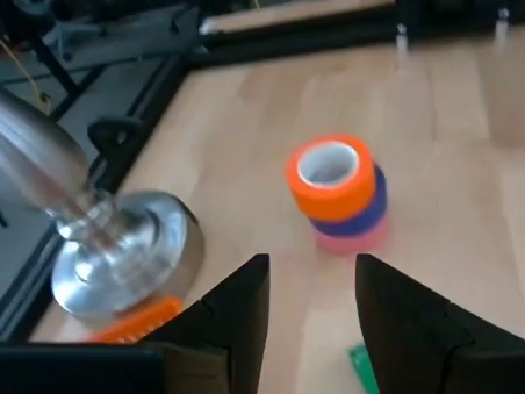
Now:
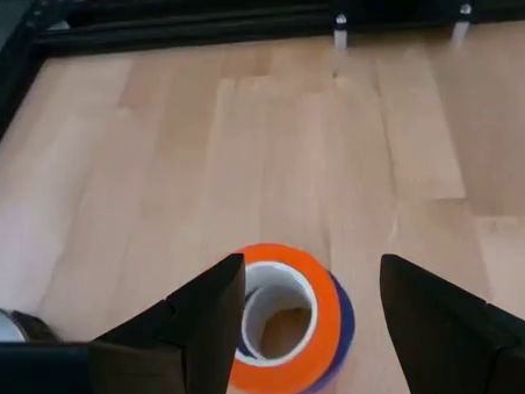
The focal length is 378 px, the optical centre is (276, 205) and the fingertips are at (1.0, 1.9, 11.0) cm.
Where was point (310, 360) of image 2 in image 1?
[352, 193]
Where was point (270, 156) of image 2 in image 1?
[342, 121]
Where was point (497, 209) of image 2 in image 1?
[514, 145]
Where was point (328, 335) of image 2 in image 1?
[365, 177]
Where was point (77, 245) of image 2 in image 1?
[208, 174]
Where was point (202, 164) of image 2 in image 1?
[293, 128]
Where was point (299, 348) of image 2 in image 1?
[346, 183]
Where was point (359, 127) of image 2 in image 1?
[411, 100]
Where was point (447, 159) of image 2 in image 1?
[478, 117]
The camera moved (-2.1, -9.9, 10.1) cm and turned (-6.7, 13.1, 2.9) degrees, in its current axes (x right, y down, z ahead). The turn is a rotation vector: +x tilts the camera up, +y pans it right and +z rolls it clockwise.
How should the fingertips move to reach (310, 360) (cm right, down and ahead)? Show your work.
Match in image 1: (352, 193)
Lens distortion: small
With the camera's turn undone = (352, 193) rotated by (6.7, -13.1, -2.9) degrees = (263, 147)
Parallax in y = 147 - 360 = -213 px
Pixels from centre = 147 - 205 = -58 px
Depth = (focal length * move down - pixels from centre * move ahead) / parallax = (378 * (-9.9) - (-58) * 10.1) / (-213) = (-3742.2 - (-585.8)) / (-213) = -3156.4 / (-213) = 14.8 cm
Right of the camera = (x - centre x) * depth / focal length = (310 - 276) * 14.8 / 378 = 1.3 cm
Down from the camera = (y - centre y) * depth / focal length = (360 - 205) * 14.8 / 378 = 6.1 cm
Offset = (right, down, depth) - fingertips = (1.3, 6.1, 14.8) - (1.0, 1.9, 11.0) = (0.3, 4.2, 3.8) cm
Between the fingers? no
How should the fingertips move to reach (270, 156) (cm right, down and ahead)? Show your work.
Match in image 1: (342, 121)
Lens distortion: small
With the camera's turn undone = (342, 121) rotated by (6.7, -13.1, -2.9) degrees = (250, 73)
Parallax in y = 73 - 156 = -83 px
Pixels from centre = 73 - 205 = -132 px
Depth = (focal length * move down - pixels from centre * move ahead) / parallax = (378 * (-9.9) - (-132) * 10.1) / (-83) = (-3742.2 - (-1333.2)) / (-83) = -2409 / (-83) = 29.0 cm
Right of the camera = (x - centre x) * depth / focal length = (270 - 276) * 29.0 / 378 = -0.5 cm
Down from the camera = (y - centre y) * depth / focal length = (156 - 205) * 29.0 / 378 = -3.8 cm
Offset = (right, down, depth) - fingertips = (-0.5, -3.8, 29.0) - (1.0, 1.9, 11.0) = (-1.5, -5.7, 18.0) cm
Between the fingers? no
